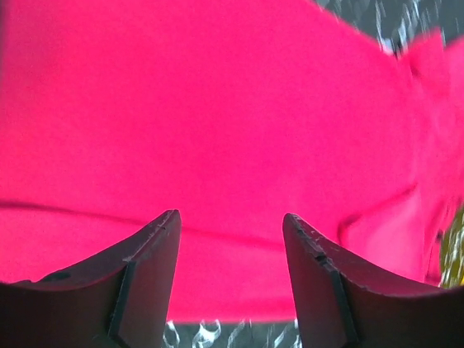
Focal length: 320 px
(1) What lateral offset do the fingertips have to make up to be aligned with the shirt near (218, 116)?
Solution: 15 millimetres left
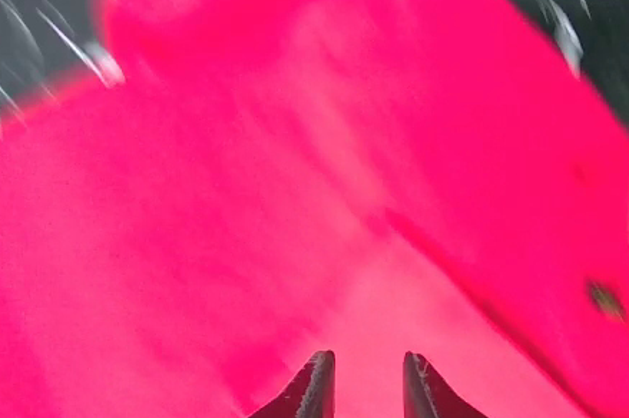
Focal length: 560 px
(2) What lateral offset do the fingertips have to make up to be aligned with the shirt near (340, 202)?
Solution: 17 millimetres left
